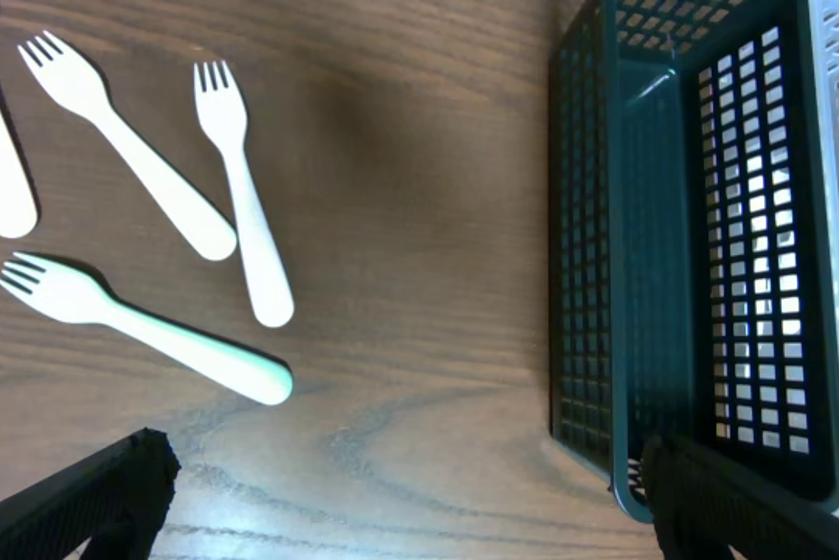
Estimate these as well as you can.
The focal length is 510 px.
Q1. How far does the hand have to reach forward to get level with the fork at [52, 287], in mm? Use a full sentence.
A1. The fingertips would draw even with the fork at [52, 287] after a forward move of 155 millimeters.

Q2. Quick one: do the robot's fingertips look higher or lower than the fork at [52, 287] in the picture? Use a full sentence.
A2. The robot's fingertips are lower in the picture.

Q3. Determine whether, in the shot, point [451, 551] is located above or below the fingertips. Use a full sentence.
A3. Point [451, 551] appears below the fingertips in the shot.

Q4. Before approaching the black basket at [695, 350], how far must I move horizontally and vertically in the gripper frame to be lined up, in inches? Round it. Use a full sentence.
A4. It's 7 inches right and 4 inches down in the gripper's frame.

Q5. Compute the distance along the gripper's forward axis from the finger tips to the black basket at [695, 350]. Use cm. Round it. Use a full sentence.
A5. The fingertips would draw even with the black basket at [695, 350] after a forward move of 20 centimeters.

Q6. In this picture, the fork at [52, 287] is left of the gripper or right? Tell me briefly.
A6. The fork at [52, 287] lies to the gripper's left.

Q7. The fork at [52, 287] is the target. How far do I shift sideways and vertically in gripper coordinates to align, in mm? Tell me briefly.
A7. Move the gripper 178 millimeters left and 42 millimeters down.

